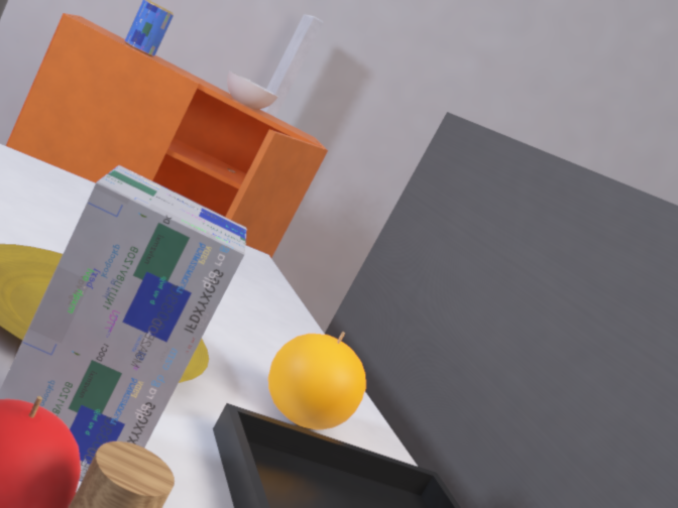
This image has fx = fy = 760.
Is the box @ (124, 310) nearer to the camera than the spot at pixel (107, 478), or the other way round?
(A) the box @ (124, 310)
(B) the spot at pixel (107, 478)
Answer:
B
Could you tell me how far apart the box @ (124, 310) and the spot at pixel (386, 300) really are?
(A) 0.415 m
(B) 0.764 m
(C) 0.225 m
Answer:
B
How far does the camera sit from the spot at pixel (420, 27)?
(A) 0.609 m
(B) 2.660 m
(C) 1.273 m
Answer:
B
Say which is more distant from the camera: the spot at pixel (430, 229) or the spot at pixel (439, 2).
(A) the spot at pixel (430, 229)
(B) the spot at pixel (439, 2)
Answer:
B
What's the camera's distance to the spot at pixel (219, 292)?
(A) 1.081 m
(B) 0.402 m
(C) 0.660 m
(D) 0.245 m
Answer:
B
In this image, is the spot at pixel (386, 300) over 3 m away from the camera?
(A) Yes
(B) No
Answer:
B
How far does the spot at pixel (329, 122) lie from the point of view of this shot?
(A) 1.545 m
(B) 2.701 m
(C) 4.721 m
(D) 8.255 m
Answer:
B
